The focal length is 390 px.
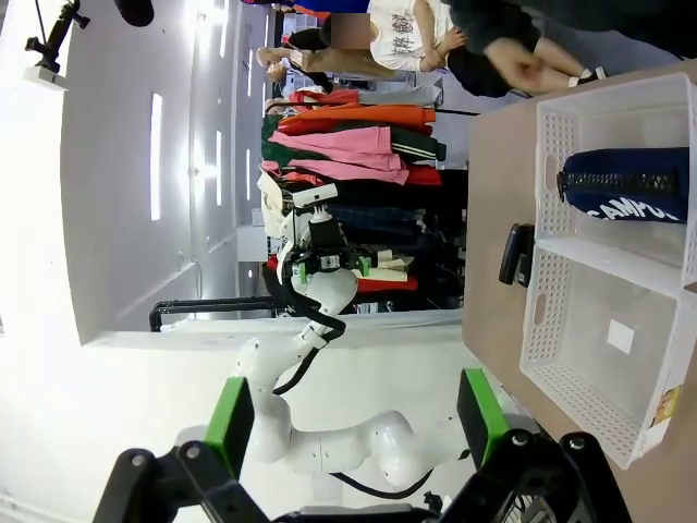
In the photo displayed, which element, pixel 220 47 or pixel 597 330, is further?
pixel 220 47

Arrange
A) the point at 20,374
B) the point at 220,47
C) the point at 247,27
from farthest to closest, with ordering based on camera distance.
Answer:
the point at 247,27, the point at 220,47, the point at 20,374

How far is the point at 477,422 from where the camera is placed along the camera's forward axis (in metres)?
0.11

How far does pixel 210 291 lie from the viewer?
14.192 ft

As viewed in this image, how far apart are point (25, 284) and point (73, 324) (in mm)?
394

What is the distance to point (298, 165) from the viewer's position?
1805mm

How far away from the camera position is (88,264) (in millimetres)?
1925

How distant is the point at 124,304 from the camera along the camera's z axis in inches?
92.36

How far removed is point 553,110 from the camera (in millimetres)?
502

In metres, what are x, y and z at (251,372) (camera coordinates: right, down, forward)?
(-0.214, 0.226, 0.814)

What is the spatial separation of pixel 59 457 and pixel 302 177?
2.29 meters

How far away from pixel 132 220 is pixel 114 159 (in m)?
0.47

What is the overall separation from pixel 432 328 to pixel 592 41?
170.6cm

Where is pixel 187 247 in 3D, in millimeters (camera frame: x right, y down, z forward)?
(-1593, -188, 3654)

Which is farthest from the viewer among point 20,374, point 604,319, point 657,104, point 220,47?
point 220,47

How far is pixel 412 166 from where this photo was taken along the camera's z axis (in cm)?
186.1

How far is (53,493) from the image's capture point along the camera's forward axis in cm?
183.3

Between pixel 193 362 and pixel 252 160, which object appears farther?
pixel 252 160

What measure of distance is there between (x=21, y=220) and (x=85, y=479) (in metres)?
1.61

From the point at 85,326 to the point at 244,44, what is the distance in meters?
4.92

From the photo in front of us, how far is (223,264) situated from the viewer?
16.166ft

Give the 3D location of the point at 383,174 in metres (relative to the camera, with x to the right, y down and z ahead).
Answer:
(0.155, -0.425, 1.788)

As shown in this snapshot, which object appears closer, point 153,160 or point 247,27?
point 153,160
